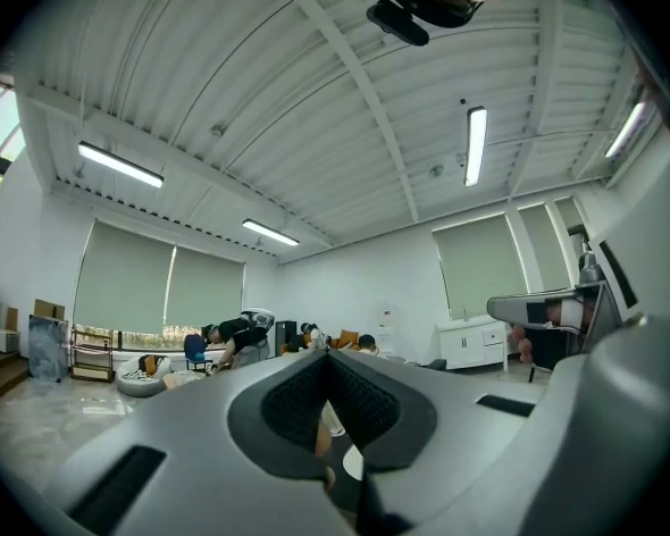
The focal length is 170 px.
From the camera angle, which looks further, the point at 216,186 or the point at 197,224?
the point at 197,224

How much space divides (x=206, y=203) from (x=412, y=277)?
3.791m

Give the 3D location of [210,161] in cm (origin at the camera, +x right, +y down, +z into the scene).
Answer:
(-145.9, -125.4, 153.3)

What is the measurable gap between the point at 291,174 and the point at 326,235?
1786 mm

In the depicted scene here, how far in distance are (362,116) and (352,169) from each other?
720 mm

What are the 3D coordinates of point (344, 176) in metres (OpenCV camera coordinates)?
(0.135, -1.222, 2.117)

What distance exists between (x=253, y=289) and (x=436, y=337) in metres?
4.133

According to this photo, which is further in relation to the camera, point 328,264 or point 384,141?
point 328,264

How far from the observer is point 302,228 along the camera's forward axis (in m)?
3.032

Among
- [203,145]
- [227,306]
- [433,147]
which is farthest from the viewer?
[227,306]

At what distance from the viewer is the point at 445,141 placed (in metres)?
1.552

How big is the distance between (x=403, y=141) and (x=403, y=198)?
44.64 inches

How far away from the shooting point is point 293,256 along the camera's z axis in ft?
14.743

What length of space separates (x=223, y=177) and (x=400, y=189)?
250.5 cm

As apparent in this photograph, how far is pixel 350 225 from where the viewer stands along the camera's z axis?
341.9 centimetres

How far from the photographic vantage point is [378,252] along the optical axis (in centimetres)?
349.0

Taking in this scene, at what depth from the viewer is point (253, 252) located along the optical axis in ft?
13.768

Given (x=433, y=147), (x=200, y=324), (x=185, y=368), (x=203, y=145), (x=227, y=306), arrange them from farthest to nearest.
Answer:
(x=227, y=306) > (x=200, y=324) > (x=185, y=368) > (x=433, y=147) > (x=203, y=145)

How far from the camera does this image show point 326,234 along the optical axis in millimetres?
3656

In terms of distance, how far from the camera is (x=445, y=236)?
292.5 centimetres

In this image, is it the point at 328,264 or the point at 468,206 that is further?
the point at 328,264

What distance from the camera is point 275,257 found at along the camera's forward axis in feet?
15.675

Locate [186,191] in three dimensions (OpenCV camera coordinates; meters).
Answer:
(-2.134, -1.105, 1.853)
